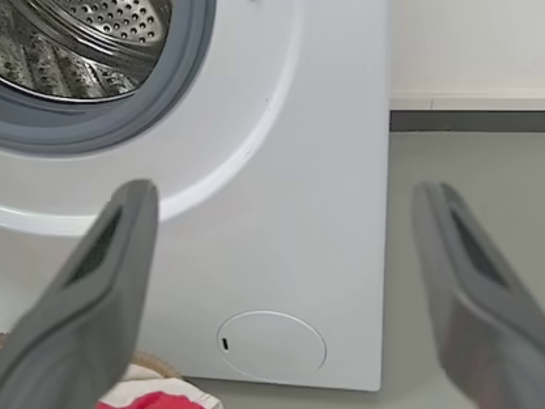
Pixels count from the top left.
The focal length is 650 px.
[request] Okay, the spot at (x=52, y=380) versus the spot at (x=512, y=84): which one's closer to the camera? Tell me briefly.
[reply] Going with the spot at (x=52, y=380).
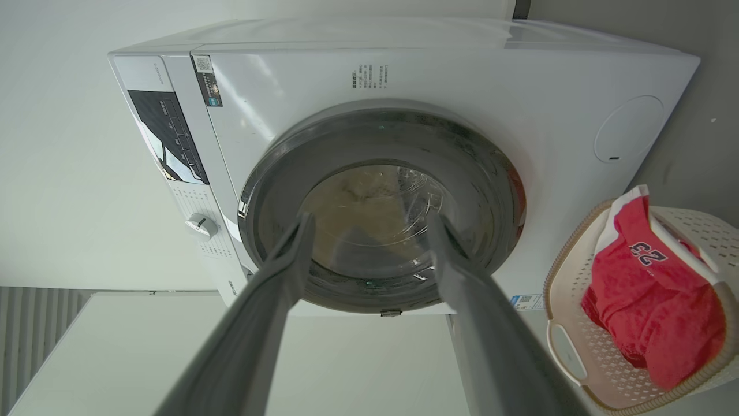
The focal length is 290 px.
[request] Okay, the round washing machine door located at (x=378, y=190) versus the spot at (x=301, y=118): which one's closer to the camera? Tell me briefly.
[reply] Going with the spot at (x=301, y=118).
